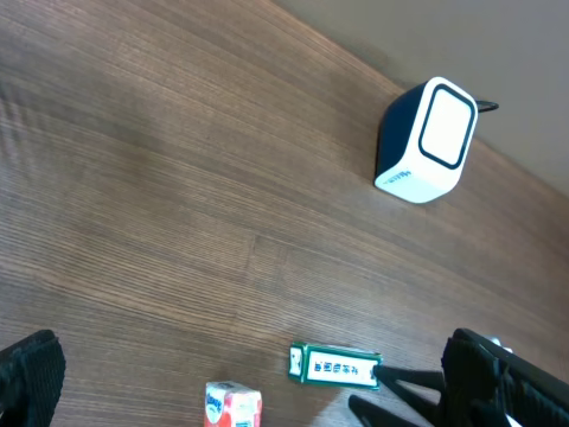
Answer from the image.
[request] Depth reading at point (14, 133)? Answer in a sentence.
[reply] The camera is 28.1 cm from point (14, 133).
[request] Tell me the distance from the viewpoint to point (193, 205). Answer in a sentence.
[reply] It's 34.6 cm away.
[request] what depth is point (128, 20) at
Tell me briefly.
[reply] Looks like 35.3 cm.
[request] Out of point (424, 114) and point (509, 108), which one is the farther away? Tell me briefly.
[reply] Point (509, 108).
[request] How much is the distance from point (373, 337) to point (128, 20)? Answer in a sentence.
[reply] They're about 40.5 cm apart.
